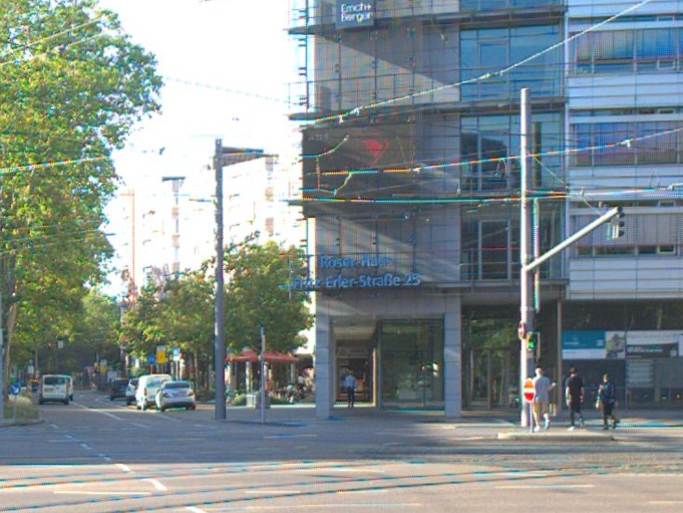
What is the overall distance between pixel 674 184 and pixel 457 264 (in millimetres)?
8451

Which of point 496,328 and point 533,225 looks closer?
point 533,225

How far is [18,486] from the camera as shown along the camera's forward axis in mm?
24192

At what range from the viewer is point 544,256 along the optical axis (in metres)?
57.5

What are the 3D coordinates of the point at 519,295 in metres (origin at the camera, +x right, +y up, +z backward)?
(6.82, -1.46, -63.76)

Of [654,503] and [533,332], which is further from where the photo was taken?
[533,332]

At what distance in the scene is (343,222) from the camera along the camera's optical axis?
65.2 metres

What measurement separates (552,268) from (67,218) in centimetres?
2425

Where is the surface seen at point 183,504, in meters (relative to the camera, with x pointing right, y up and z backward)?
(-2.03, -3.03, -20.64)

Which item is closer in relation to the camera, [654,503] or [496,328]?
[654,503]

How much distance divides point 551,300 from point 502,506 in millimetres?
46336

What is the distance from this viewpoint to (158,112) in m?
74.6

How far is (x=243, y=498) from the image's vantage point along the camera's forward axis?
21.5 metres

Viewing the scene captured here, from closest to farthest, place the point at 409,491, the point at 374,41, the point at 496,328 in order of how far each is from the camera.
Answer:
the point at 409,491
the point at 374,41
the point at 496,328

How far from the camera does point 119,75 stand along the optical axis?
7172 cm

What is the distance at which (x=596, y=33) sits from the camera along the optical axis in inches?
2467

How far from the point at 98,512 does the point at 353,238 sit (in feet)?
151

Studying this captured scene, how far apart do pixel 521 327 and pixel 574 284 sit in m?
3.31

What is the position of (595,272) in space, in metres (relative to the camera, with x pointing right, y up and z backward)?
(9.39, -0.62, -61.95)

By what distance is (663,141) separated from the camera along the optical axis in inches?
2447

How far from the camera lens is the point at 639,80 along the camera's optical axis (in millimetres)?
62270

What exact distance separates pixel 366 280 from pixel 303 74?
27.2 feet

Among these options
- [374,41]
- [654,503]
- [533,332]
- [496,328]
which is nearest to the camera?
[654,503]
